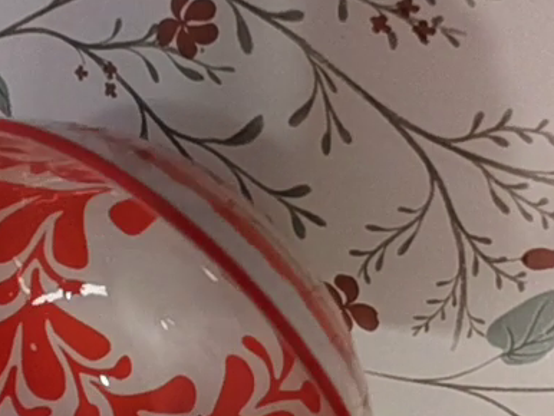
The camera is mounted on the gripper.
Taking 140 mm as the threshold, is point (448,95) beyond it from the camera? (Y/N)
N
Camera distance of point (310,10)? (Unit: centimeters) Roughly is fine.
Approximately 9 cm.
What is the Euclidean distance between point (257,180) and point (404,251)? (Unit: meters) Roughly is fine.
About 0.04 m, straight-line.
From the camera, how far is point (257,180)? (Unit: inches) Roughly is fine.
4 in or so.
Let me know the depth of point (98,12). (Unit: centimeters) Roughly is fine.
That's 11 cm.
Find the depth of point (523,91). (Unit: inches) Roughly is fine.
3 in.
